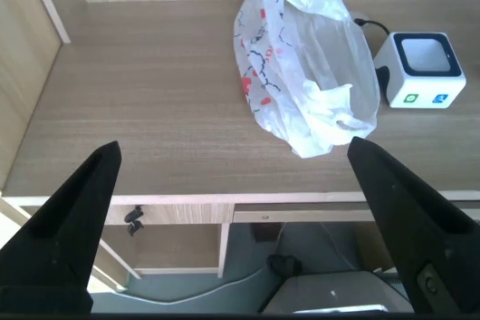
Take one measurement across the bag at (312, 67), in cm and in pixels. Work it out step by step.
Real size ≈ 21.5 cm
Edges: (243, 84), (370, 54)
Size in pixels = √((370 - 243)² + (84 - 54)²) = 130 px
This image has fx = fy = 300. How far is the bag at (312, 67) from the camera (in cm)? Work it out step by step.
Distance = focal length · real size / size in pixels = 300 · 21.5 / 130 = 49.6 cm
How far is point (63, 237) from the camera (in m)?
0.082
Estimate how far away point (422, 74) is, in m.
0.448
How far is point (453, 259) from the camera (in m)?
0.073
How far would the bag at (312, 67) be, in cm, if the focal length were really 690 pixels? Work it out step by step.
Distance = focal length · real size / size in pixels = 690 · 21.5 / 130 = 114.1 cm
